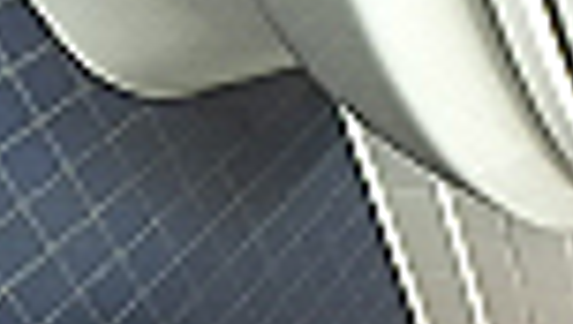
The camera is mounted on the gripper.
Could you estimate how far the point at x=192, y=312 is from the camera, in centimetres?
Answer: About 72.5 cm.
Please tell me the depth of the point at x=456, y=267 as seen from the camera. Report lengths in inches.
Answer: Close to 38.1 in.
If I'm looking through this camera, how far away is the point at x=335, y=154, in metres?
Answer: The point at x=335, y=154 sits about 0.900 m away.
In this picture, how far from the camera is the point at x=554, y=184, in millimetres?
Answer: Approximately 342 mm.
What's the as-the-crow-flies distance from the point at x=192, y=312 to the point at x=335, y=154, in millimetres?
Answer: About 297 mm, straight-line.
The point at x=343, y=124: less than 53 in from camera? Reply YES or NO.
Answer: YES.
